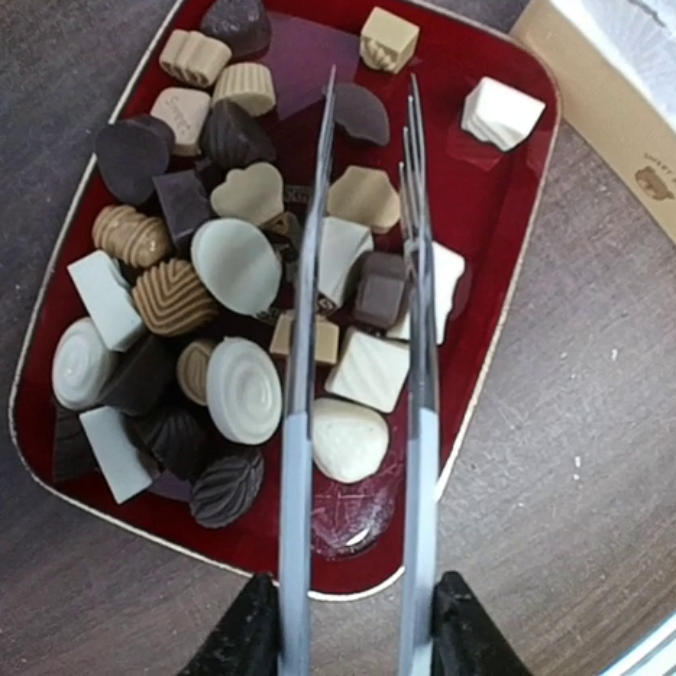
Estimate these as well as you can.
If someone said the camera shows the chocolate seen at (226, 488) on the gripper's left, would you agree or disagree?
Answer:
agree
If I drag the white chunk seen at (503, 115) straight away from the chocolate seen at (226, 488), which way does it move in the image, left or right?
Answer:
right
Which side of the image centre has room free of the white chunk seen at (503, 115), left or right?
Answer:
left
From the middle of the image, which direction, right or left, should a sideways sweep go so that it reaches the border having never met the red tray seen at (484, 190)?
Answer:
left
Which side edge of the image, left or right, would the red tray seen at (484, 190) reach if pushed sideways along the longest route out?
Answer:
left
